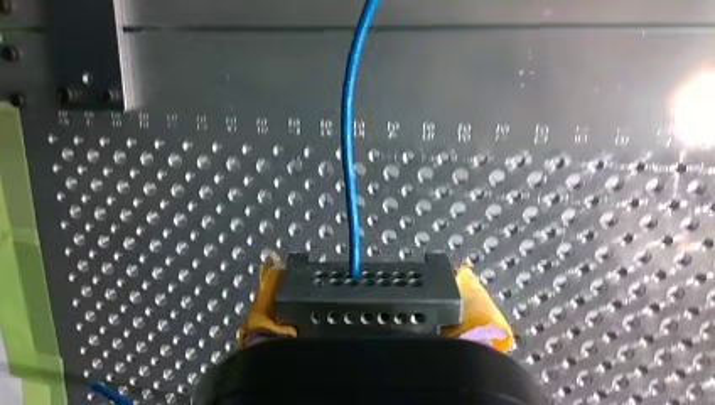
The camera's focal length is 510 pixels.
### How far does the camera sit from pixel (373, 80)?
roughly 28.4 cm

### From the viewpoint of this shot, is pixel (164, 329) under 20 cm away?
no

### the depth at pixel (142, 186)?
roughly 33.5 cm

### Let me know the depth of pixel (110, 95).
roughly 31.5 cm

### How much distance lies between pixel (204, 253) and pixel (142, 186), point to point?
roughly 6.0 cm

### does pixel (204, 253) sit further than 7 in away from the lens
yes

